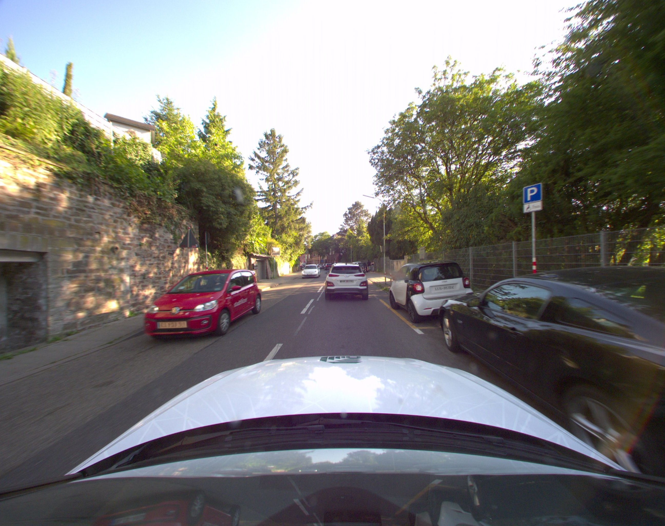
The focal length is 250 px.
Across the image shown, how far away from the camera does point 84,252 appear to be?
243 inches

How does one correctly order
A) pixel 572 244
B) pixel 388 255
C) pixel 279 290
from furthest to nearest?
pixel 388 255
pixel 279 290
pixel 572 244

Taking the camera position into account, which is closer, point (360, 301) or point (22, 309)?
point (22, 309)

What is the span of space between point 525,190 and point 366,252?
35957 mm

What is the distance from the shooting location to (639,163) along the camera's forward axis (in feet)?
15.1

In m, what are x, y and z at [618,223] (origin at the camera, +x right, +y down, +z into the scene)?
(8.22, -1.09, 7.26)

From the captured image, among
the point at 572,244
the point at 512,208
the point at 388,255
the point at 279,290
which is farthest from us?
the point at 388,255

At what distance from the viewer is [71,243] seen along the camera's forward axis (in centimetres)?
587

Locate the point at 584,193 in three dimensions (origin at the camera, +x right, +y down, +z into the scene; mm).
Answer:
(6759, -1828, 6812)

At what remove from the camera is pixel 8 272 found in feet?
18.1

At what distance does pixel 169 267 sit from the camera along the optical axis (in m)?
9.38

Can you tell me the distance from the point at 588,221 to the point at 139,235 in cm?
1253

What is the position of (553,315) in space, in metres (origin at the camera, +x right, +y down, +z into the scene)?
(1.87, 0.46, 2.15)

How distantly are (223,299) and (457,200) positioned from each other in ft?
36.2

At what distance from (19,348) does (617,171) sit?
42.6 feet

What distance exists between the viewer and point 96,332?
5912mm

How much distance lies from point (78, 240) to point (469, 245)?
12.5 metres

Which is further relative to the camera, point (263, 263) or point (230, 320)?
point (263, 263)

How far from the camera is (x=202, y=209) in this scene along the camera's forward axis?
1196 centimetres

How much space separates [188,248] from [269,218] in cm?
2774

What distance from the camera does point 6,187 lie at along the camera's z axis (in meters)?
4.72

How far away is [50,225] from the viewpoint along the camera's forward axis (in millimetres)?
5426
